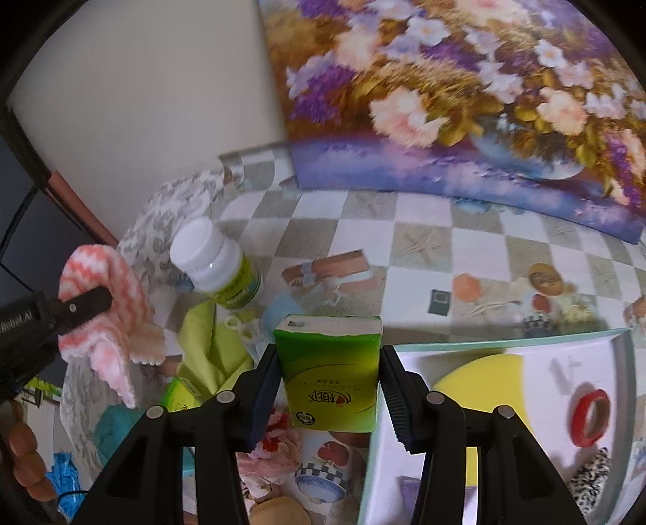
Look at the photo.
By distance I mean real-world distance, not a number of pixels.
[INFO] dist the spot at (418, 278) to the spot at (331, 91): 232 mm
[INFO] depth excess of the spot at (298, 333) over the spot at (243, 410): 31 mm
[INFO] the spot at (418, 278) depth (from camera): 230 mm
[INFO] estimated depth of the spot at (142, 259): 376 mm
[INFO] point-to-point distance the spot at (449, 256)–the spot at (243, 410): 233 mm
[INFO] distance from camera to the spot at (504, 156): 203 mm
